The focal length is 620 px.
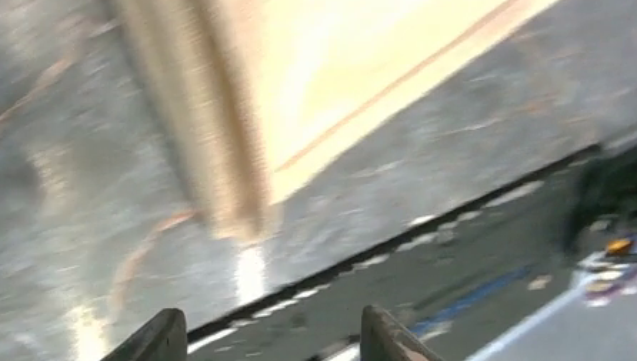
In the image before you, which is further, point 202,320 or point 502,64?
point 502,64

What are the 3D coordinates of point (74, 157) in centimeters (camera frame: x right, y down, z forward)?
(-6.6, -0.6, 16.4)

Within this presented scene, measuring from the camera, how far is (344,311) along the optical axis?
0.908ft

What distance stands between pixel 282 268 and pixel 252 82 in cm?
8.3

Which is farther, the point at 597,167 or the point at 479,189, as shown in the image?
the point at 597,167

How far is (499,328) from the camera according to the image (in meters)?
0.396

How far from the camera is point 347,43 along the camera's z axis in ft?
0.682

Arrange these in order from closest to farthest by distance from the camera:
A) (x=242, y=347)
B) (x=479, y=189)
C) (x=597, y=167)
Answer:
(x=242, y=347) < (x=479, y=189) < (x=597, y=167)

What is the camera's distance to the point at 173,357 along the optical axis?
12.2 cm

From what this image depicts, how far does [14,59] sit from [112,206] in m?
0.050

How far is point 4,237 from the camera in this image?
158 millimetres

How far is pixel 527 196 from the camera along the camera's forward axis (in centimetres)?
35.2

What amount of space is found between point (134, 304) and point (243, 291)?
0.046 meters

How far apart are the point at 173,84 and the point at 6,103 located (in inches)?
1.73

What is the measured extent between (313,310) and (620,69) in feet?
0.764

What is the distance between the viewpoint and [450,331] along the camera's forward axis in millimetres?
352

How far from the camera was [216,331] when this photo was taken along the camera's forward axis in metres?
0.227

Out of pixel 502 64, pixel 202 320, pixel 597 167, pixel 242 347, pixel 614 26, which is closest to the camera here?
pixel 202 320

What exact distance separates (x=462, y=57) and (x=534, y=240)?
0.576 feet

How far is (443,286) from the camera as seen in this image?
1.081ft

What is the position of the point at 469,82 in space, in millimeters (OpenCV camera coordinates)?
(63, -41, 272)

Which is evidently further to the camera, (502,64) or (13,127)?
(502,64)

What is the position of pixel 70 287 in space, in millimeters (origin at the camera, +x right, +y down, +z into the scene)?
(-74, 32, 177)
